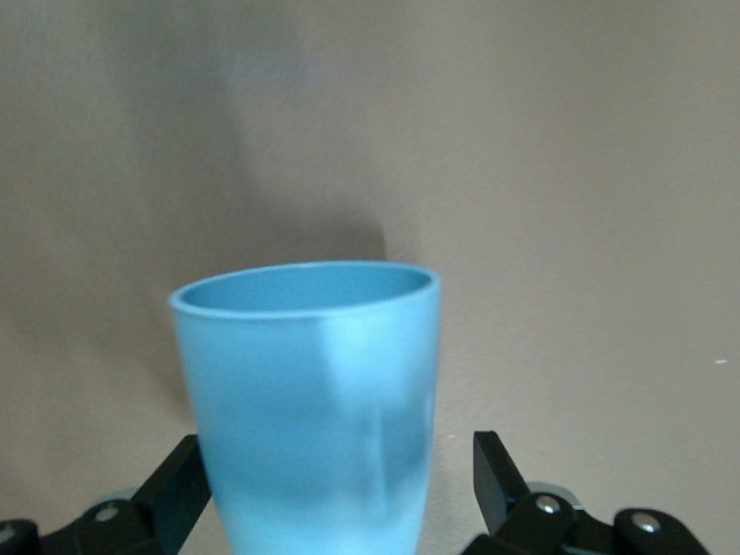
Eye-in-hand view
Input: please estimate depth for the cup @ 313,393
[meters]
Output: Estimated at 0.109 m.
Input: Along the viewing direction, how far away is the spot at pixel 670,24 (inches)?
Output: 7.6 in from the camera.
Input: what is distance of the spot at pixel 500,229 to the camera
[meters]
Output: Somewhere near 0.187 m.
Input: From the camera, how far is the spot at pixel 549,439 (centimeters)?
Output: Its depth is about 20.0 cm.
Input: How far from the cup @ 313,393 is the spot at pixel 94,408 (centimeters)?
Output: I get 10.9 cm.
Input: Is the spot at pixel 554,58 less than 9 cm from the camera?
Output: No
